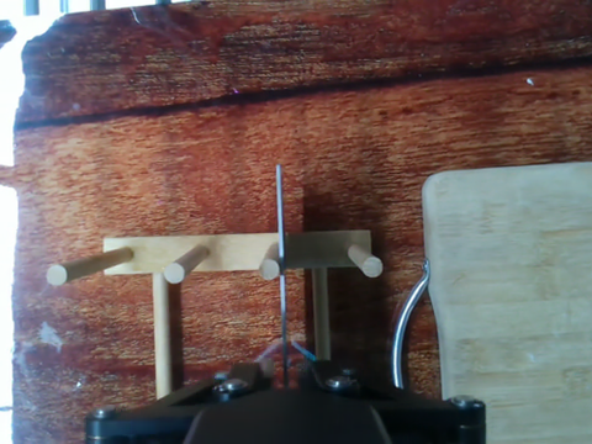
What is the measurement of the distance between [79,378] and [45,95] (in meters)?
0.173

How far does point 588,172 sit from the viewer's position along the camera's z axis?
32.7 cm

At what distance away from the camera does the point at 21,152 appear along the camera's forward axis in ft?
1.112

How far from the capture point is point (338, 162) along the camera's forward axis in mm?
342

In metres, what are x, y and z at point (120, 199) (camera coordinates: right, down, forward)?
(-0.107, -0.014, 0.340)

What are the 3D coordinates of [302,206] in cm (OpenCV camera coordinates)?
(0.4, -1.0, 34.2)

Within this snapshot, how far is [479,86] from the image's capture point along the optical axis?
34.3cm

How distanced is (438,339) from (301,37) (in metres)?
0.202

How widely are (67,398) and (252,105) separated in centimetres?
21.1

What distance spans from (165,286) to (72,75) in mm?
140

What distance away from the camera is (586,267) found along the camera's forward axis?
0.327 m

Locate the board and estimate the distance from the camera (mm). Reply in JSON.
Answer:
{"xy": [551, 307], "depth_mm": 327}

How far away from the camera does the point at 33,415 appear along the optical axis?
341mm

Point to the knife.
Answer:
[280, 222]

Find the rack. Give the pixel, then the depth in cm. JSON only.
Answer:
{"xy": [218, 252], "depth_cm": 32.9}

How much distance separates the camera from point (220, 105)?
341mm

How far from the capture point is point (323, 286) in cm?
33.8
